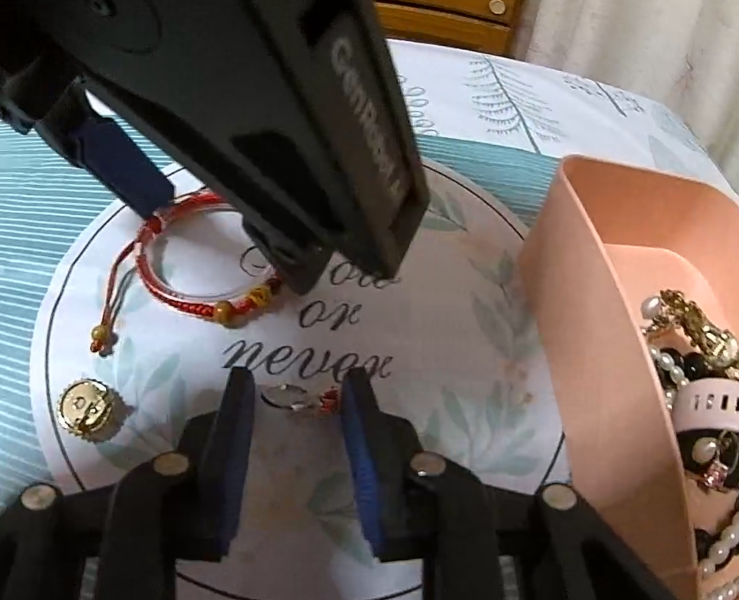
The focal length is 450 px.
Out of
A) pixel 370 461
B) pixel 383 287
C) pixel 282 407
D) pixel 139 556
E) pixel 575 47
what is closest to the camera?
pixel 139 556

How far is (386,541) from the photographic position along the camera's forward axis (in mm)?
65

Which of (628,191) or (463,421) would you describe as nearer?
(463,421)

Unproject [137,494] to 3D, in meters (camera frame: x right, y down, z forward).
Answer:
(-0.037, 0.034, 0.062)

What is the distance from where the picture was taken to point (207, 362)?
0.132 meters

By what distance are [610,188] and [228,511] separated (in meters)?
0.176

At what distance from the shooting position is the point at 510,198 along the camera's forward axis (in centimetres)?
20.1

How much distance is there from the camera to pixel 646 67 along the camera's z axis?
0.415 meters

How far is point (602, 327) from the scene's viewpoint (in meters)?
0.119

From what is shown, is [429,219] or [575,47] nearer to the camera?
[429,219]

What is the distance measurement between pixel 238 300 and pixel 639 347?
124 millimetres

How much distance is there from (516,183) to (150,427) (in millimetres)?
193

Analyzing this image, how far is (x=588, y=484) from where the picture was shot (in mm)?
117

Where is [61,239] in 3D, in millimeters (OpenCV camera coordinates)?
(-127, -24, 151)

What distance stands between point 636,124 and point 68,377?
1.291ft

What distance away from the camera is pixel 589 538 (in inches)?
2.36

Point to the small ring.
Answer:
[300, 396]

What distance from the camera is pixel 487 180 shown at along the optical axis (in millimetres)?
207
